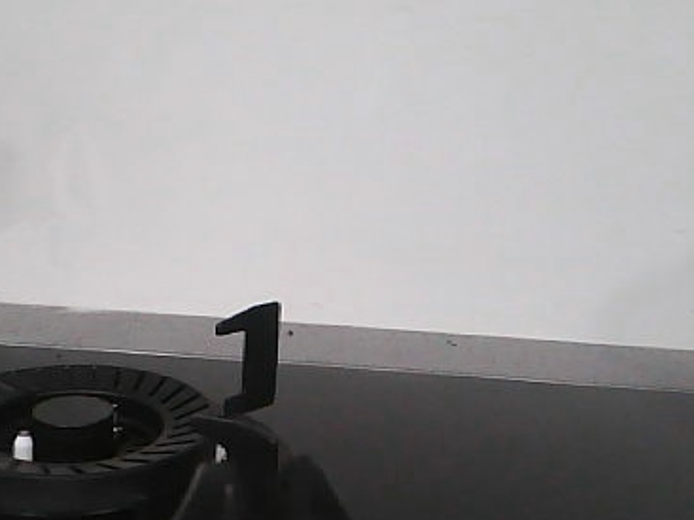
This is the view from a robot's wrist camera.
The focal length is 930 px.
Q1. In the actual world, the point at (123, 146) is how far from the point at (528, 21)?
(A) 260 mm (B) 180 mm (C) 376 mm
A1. A

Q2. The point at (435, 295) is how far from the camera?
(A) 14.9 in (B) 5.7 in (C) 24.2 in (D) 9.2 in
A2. C

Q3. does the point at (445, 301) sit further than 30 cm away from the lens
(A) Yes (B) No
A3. A

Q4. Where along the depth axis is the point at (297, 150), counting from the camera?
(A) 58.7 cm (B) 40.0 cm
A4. A

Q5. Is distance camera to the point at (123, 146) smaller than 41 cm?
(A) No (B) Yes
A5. A

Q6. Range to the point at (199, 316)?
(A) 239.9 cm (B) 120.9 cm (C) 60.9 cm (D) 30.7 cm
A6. C

